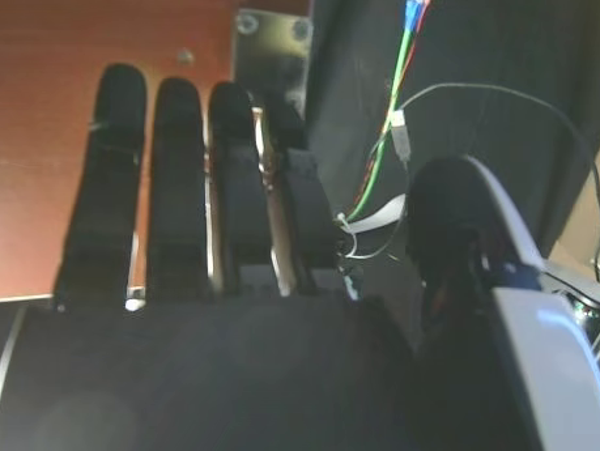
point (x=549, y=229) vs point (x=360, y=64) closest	Point (x=360, y=64)
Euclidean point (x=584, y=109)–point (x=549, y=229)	33.0 centimeters
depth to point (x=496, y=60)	79.7 centimeters
